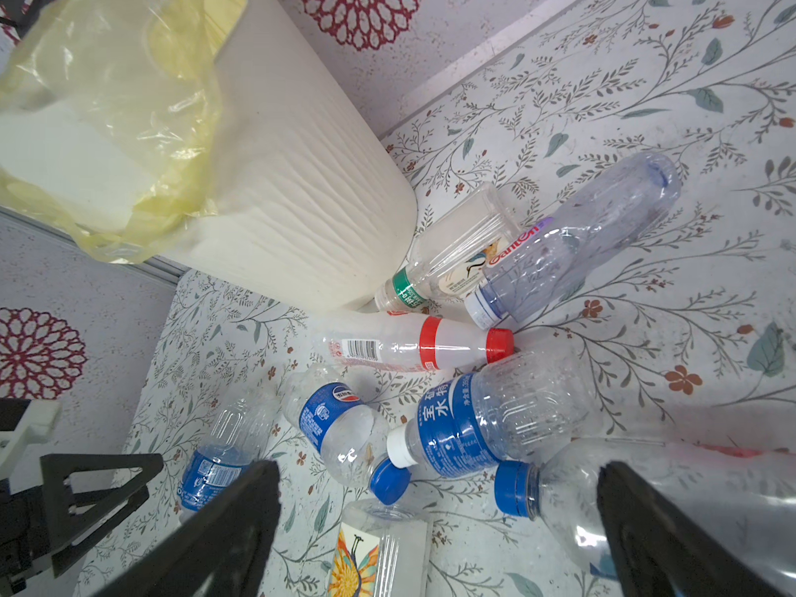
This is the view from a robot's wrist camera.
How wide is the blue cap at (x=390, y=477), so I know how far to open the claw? 3.1cm
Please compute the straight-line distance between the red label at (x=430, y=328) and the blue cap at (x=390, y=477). 11.7cm
